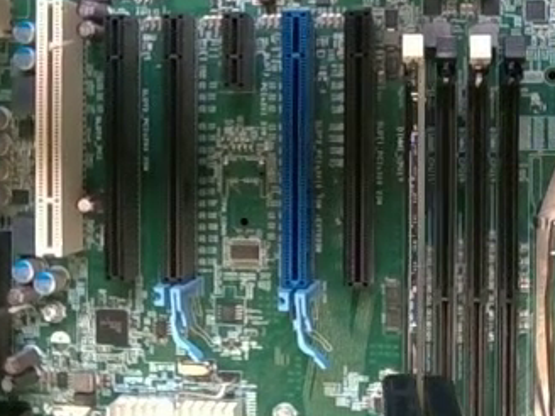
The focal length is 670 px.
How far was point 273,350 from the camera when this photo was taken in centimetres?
23.5

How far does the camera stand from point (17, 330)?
0.255 meters

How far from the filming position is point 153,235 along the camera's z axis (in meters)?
0.240

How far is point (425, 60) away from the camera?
212mm

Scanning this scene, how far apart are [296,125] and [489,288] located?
83 millimetres

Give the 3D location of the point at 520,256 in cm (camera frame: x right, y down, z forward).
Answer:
(7.9, 1.6, 21.2)

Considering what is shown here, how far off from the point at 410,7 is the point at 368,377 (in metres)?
0.125

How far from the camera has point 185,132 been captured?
0.229 m

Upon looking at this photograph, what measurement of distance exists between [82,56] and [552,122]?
0.161m

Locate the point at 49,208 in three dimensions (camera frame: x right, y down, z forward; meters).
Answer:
(-0.074, 0.000, 0.232)

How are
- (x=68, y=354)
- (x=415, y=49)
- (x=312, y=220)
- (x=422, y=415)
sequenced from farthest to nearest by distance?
(x=68, y=354) → (x=312, y=220) → (x=415, y=49) → (x=422, y=415)

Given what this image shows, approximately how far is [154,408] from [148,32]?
128mm

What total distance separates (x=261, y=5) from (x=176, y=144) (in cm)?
5.5

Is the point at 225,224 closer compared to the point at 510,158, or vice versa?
the point at 510,158

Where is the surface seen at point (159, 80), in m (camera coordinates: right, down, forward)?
(-0.040, -0.044, 0.234)

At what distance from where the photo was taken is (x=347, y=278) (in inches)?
8.55

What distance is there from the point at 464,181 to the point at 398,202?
0.075ft

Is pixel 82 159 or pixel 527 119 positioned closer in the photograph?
pixel 527 119

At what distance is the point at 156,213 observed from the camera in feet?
0.782

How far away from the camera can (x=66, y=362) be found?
9.94 inches

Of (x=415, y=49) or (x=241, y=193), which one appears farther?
(x=241, y=193)

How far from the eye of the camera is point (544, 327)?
21.2 cm

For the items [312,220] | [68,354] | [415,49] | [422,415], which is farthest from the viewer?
[68,354]
